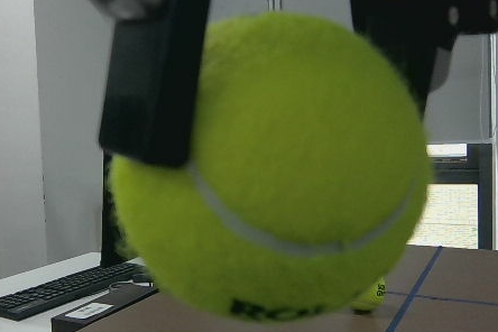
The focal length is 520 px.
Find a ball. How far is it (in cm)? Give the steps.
Location: (294, 202)
Edges: (189, 302), (372, 47)
Size in the image = sqrt((372 - 189)**2 + (302 - 47)**2) = 314 px
Physical size ~ 6.2 cm
Depth = focal length * physical size / size in the image = 520 * 6.2 / 314 = 10.3 cm
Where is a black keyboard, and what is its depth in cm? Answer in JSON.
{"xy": [30, 302], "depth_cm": 117.8}
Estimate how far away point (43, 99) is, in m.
2.275
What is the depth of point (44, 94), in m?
2.281
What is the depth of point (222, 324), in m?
0.755
